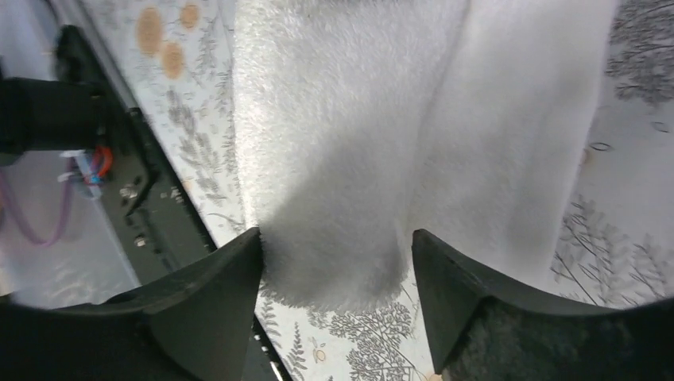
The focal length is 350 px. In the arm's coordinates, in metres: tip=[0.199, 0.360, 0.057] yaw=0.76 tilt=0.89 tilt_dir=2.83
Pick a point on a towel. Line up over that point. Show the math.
Towel: at (415, 102)
Going straight down, the gripper lands at: (338, 234)
Offset right in the image: about 0.028 m
Offset up in the image: about 0.055 m
Image right, in the arm's axes = (cos(yaw), sin(yaw)) = (cos(0.76), sin(0.76)) = (0.725, 0.689)
Image up, in the arm's axes = (-sin(yaw), cos(yaw)) = (-0.689, 0.725)
Move = offset right * image right + offset up * image up = 0.028 * (0.725, 0.689) + 0.055 * (-0.689, 0.725) = (-0.018, 0.059) m
Target = tip + move = (0.199, 0.360) + (-0.018, 0.059) = (0.181, 0.419) m
Distance to move = sqrt((-0.018)^2 + 0.059^2) = 0.062 m
Lined up before the move (within 0.02 m)? 0.062 >= 0.02, so no
